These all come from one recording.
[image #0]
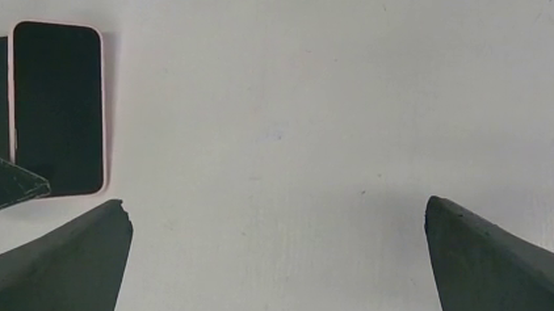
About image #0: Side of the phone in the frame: left.
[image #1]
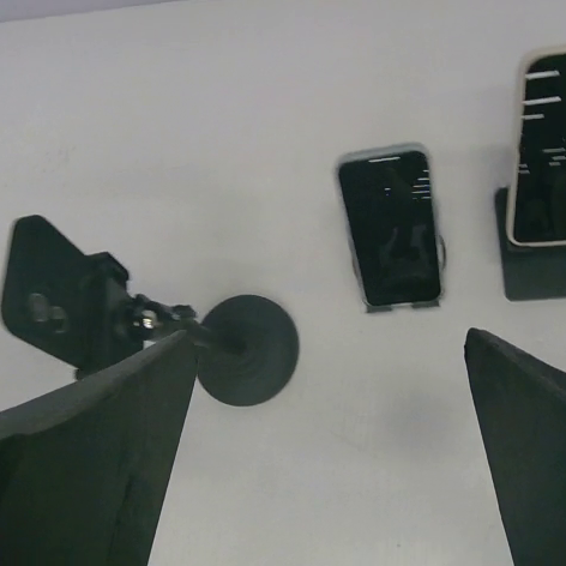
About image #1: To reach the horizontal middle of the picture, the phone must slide left.
